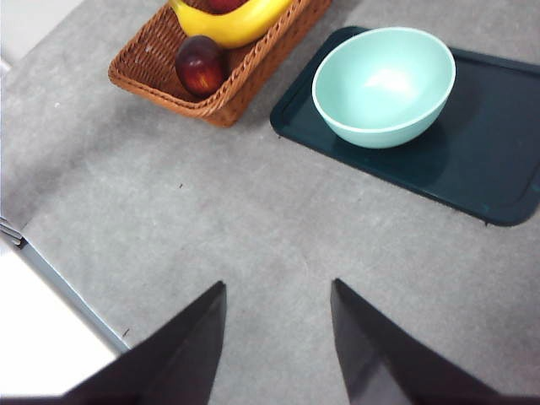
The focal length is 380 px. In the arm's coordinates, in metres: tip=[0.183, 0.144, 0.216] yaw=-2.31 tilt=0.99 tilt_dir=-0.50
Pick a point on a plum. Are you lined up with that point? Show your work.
Plum: at (200, 64)
Going straight down, the gripper lands at: (368, 382)
Offset right in the image ~ -0.131 m
Offset up in the image ~ 0.315 m
Image right, in the arm's axes = (cos(yaw), sin(yaw)) = (cos(-2.31), sin(-2.31)) = (-0.674, -0.739)
Image up, in the arm's axes = (-sin(yaw), cos(yaw)) = (0.739, -0.674)
Move = offset right * image right + offset up * image up = -0.131 * (-0.674, -0.739) + 0.315 * (0.739, -0.674) = (0.321, -0.116) m
Target = tip + move = (0.183, 0.144) + (0.321, -0.116) = (0.504, 0.028) m
Length of the move = sqrt(0.321**2 + (-0.116)**2) = 0.341 m
Lined up (within 0.02 m)? 0.341 >= 0.02, so no
